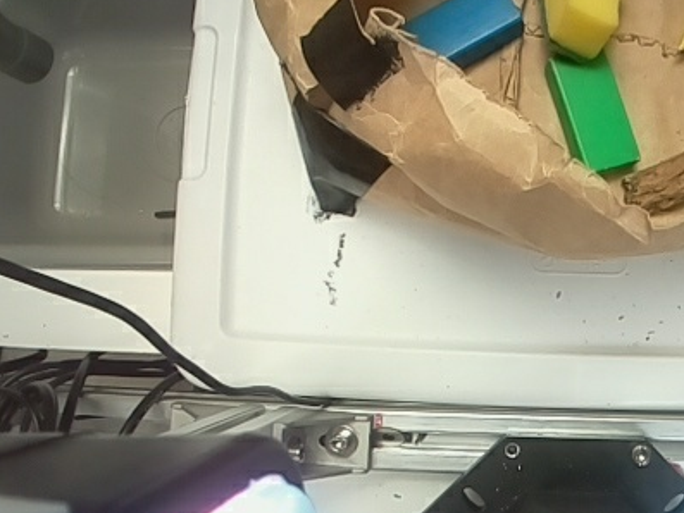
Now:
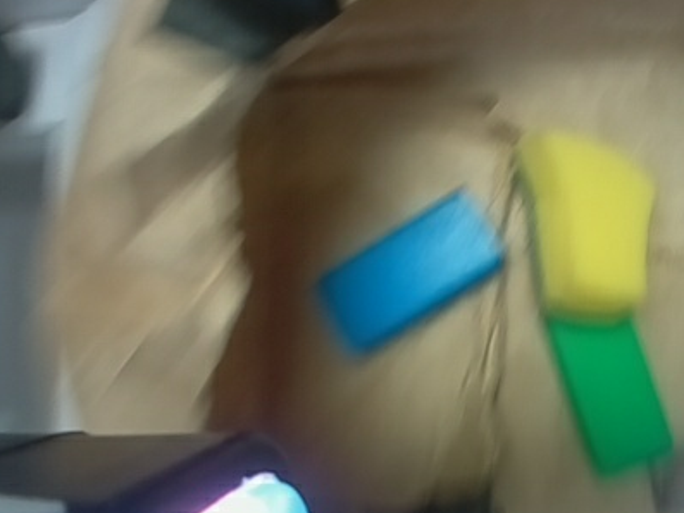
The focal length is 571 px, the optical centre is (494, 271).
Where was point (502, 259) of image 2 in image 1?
[520, 26]
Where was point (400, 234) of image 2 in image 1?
[451, 2]
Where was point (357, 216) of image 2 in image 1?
[419, 0]
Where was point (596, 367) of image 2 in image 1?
[584, 96]
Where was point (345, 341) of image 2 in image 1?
hidden
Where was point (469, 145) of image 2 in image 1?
out of view
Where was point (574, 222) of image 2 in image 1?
out of view
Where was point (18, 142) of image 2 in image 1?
out of view
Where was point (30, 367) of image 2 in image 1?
[151, 135]
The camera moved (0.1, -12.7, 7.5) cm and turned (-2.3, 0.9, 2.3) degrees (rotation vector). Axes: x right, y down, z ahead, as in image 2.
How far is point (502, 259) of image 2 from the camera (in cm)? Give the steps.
In image 1: (520, 26)
Lens distortion: small
Corrected for the turn = (520, 26) rotated by (2.3, -0.9, -2.3) degrees = (501, -2)
Parallax in y = -2 − 259 = -261 px
Pixels from centre = -2 − 271 = -273 px
Depth = (focal length × move down − pixels from centre × move ahead) ÷ parallax = (571 × (-12.7) − (-273) × 7.5) ÷ (-261) = (-7251.7 − (-2047.5)) ÷ (-261) = -5204.2 ÷ (-261) = 19.9 cm
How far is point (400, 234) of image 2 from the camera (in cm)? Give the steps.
In image 1: (451, 2)
Lens distortion: small
Corrected for the turn = (451, 2) rotated by (2.3, -0.9, -2.3) degrees = (430, -25)
Parallax in y = -25 − 234 = -259 px
Pixels from centre = -25 − 271 = -296 px
Depth = (focal length × move down − pixels from centre × move ahead) ÷ parallax = (571 × (-12.7) − (-296) × 7.5) ÷ (-259) = (-7251.7 − (-2220)) ÷ (-259) = -5031.7 ÷ (-259) = 19.4 cm
